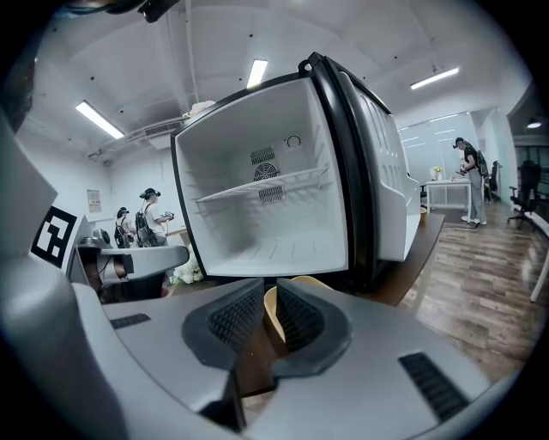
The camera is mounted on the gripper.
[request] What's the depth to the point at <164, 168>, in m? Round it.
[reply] 2.74
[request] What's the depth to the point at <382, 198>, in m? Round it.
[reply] 0.18
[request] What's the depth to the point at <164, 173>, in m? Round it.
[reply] 2.75
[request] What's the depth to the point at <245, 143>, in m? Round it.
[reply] 0.44
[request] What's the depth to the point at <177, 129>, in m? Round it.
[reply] 0.28
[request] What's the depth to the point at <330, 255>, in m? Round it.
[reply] 0.30
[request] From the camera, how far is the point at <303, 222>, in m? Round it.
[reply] 0.46
